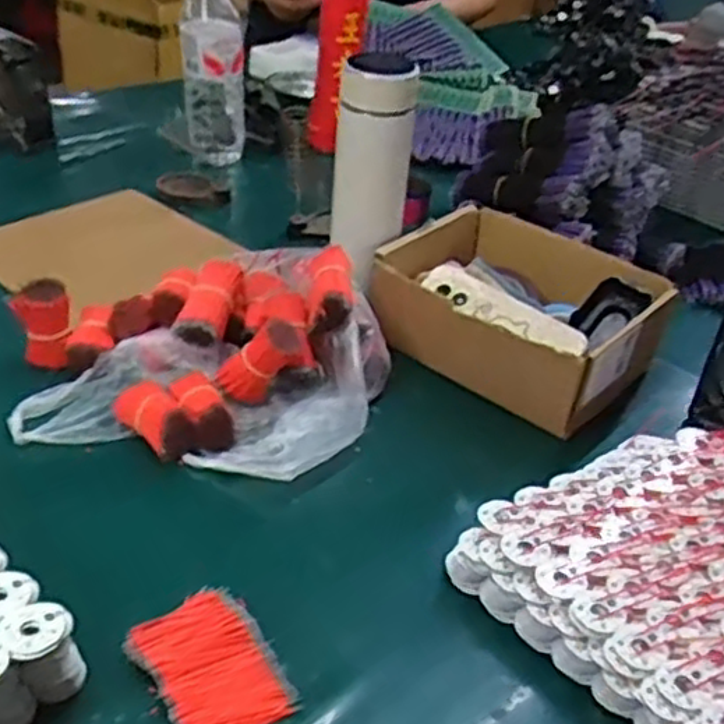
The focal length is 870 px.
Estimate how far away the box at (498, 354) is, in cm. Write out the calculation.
Edges: (374, 259), (645, 372)
Physical span ~ 26.3 cm
Span in the image = sqrt((645 - 374)**2 + (372 - 259)**2) = 294 px
Depth = focal length * physical span / span in the image = 870 * 26.3 / 294 = 77.8 cm
